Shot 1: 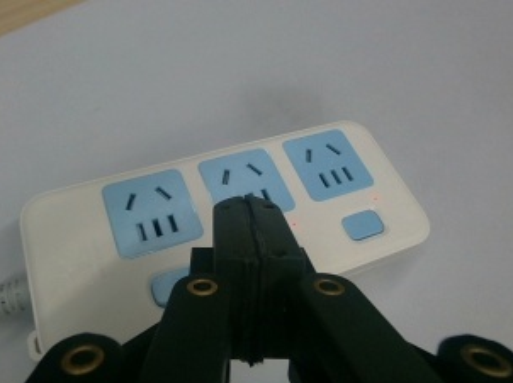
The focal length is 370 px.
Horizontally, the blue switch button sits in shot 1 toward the right.
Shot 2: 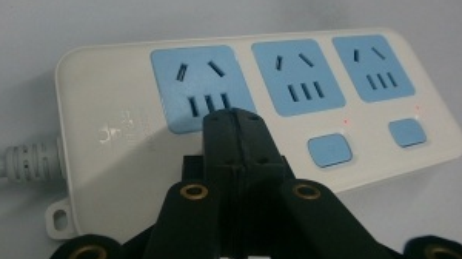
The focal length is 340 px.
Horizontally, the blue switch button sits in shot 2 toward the right.
